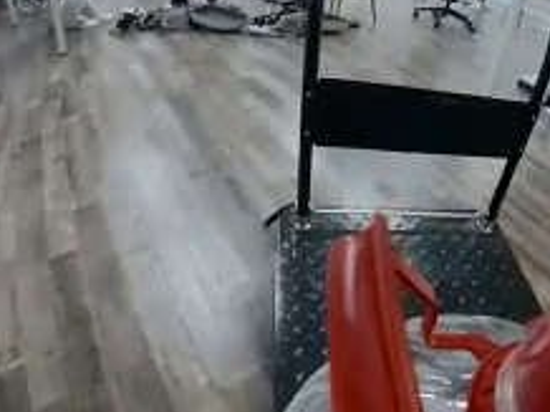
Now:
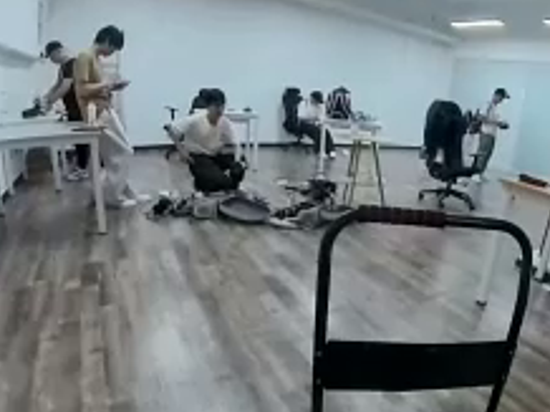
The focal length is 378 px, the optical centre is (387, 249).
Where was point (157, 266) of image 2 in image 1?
[123, 76]
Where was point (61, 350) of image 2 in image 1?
[22, 165]
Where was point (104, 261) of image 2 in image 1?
[66, 78]
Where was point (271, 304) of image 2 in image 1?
[250, 103]
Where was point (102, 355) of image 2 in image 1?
[65, 163]
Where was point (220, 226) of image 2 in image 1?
[192, 36]
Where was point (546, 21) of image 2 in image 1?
out of view
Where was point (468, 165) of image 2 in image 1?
out of view
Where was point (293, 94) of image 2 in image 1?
out of view
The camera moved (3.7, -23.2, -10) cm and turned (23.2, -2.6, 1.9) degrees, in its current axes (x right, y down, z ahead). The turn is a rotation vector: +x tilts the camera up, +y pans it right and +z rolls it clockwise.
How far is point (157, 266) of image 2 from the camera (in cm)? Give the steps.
Same point in image 1: (123, 76)
Lens distortion: too large to triangulate
Depth ≈ 205.7 cm
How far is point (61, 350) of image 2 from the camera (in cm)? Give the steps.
Same point in image 1: (22, 165)
Lens distortion: too large to triangulate
Depth ≈ 126.9 cm
